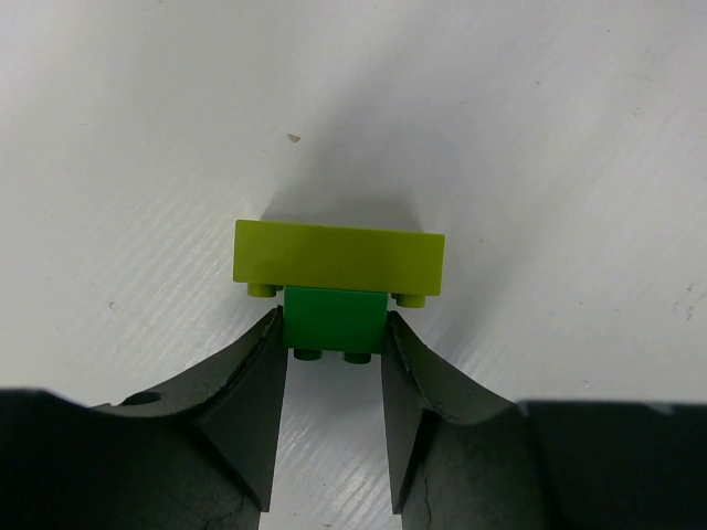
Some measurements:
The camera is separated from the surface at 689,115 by 0.163 m.
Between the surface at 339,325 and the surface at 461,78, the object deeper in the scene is the surface at 461,78.
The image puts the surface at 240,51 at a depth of 0.154 m.
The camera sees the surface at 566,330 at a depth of 0.168 m.
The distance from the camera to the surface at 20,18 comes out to 0.150 m.
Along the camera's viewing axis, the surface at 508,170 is 0.162 m out.
